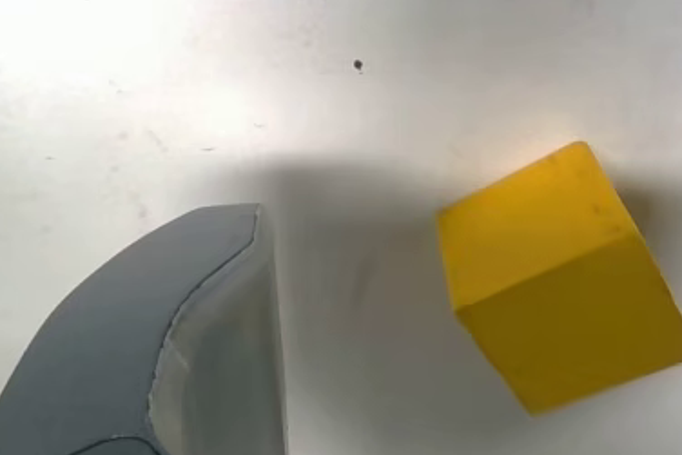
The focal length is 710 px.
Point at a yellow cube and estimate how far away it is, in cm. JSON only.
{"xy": [561, 294], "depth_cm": 14.7}
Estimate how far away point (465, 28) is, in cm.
15.5
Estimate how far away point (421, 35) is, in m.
0.157
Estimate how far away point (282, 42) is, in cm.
16.1
